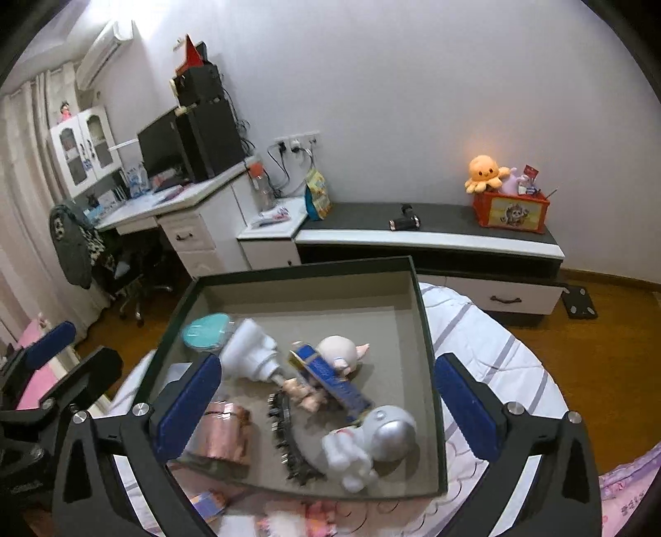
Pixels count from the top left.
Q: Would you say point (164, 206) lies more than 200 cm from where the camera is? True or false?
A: False
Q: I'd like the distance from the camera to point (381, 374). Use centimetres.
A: Point (381, 374) sits 23.0 cm from the camera.
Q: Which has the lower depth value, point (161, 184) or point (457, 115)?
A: In the comparison between point (161, 184) and point (457, 115), the closer to the camera is point (457, 115).
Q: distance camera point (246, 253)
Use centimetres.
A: Point (246, 253) sits 121.3 cm from the camera.
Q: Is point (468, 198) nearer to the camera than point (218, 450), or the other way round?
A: Between point (218, 450) and point (468, 198), the one closer to the camera is point (218, 450).
